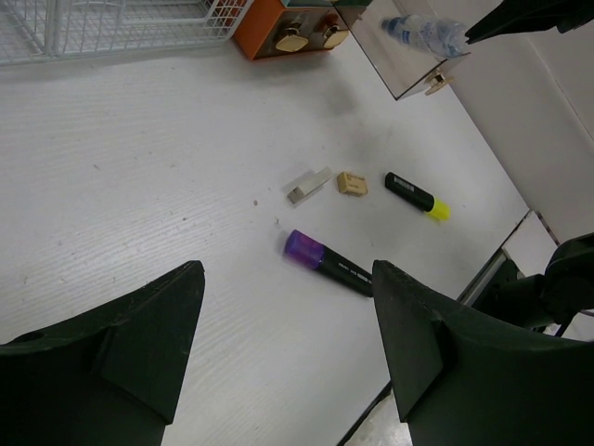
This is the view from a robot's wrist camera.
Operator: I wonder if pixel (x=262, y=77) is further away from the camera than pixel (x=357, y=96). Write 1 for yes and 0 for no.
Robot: 0
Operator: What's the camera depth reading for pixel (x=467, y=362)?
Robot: 64 millimetres
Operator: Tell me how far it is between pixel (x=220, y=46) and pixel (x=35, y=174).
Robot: 237 millimetres
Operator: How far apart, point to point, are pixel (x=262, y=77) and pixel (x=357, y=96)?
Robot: 158 millimetres
